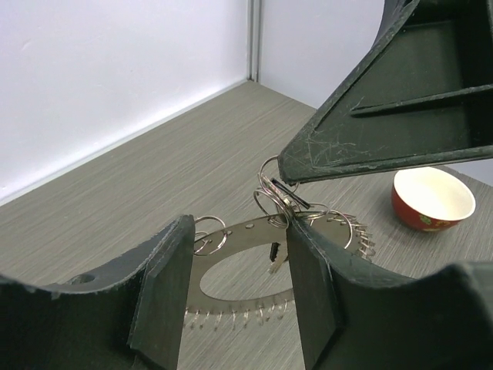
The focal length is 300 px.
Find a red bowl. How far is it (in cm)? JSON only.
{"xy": [432, 200], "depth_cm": 48.6}
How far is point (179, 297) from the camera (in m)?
0.112
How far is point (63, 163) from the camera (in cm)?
57.9
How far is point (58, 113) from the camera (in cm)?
53.4
